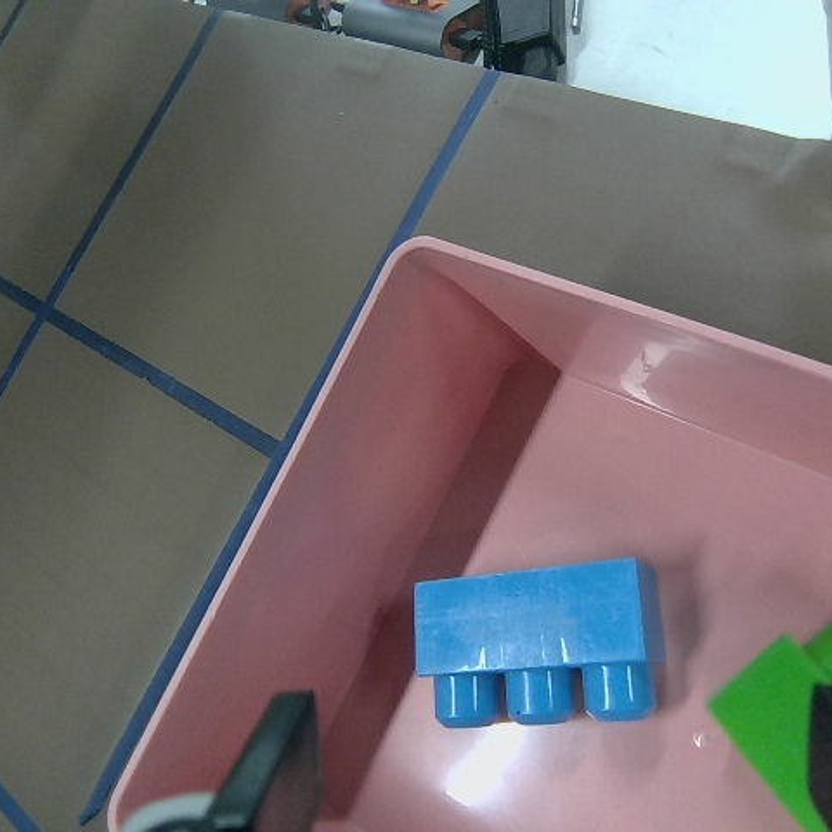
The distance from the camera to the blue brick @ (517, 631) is 12.5 in.
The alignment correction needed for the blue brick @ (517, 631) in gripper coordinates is 0.2 in left and 1.7 in down.
